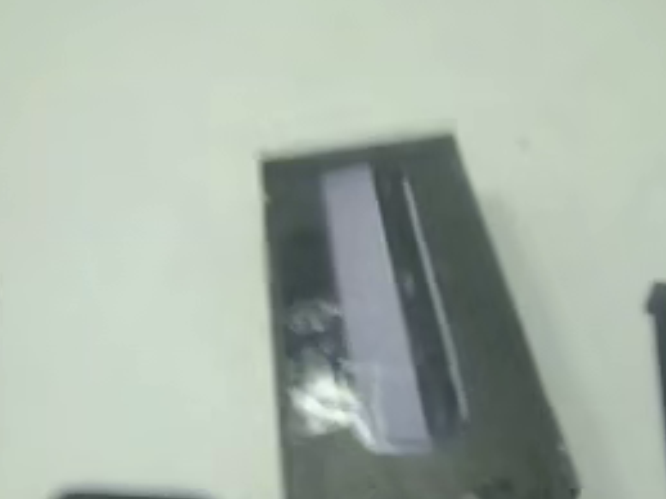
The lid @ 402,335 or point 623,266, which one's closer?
the lid @ 402,335
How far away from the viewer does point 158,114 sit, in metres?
0.270 m
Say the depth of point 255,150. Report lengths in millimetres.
250 mm
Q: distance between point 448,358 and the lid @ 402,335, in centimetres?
1.1 cm
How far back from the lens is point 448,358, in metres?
0.152 m
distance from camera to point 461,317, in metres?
0.160 m
